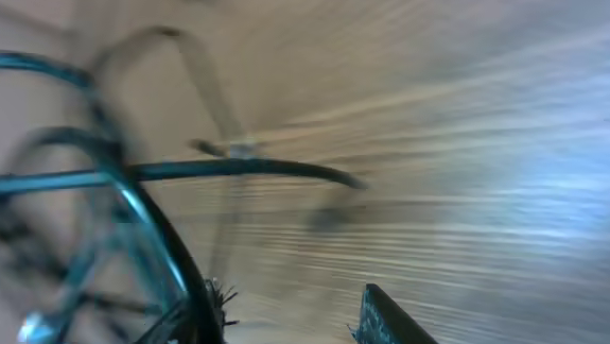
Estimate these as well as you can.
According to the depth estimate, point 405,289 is 205 mm from the camera.
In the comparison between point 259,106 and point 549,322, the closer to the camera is point 549,322.
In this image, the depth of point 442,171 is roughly 198 mm.
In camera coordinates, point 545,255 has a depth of 163 mm.
